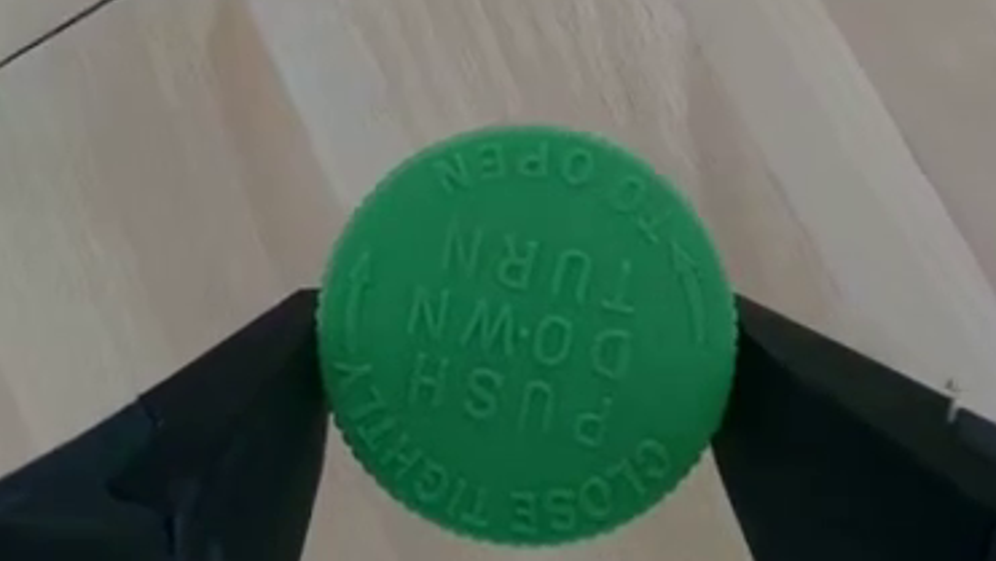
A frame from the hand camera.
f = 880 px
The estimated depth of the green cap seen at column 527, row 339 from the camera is 89 millimeters.
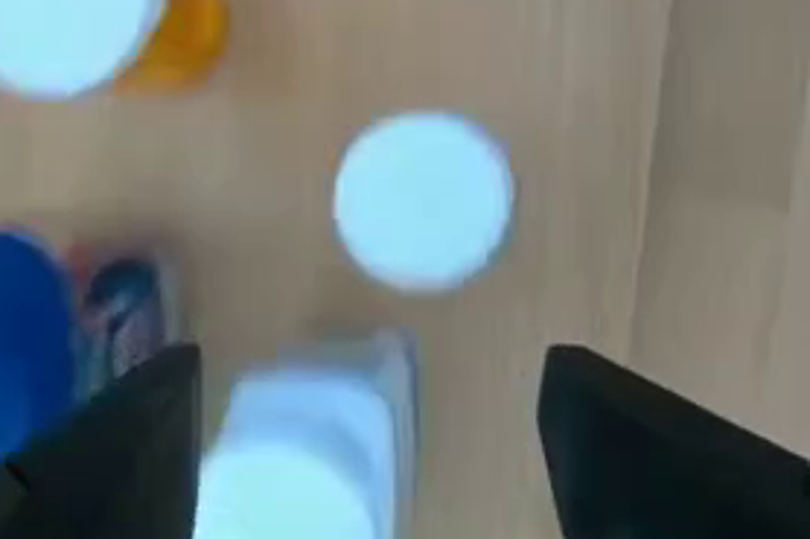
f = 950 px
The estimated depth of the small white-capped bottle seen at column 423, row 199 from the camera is 179 millimeters.
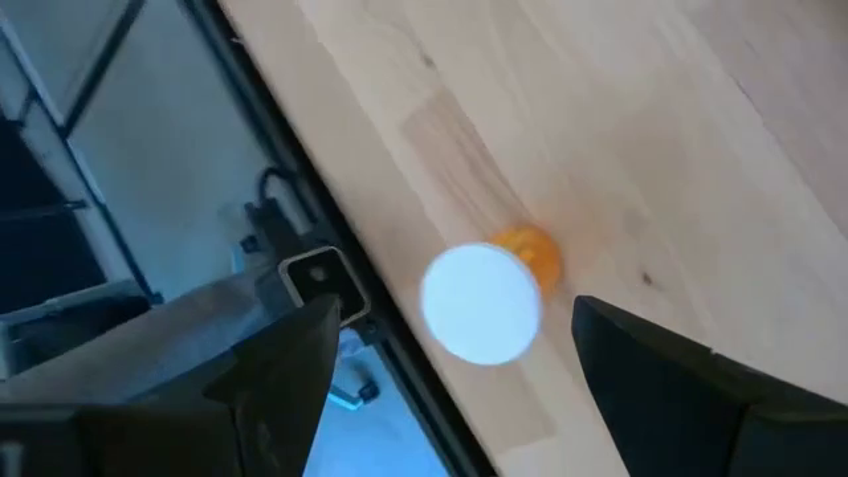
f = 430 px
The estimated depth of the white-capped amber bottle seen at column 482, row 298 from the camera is 157 millimeters.
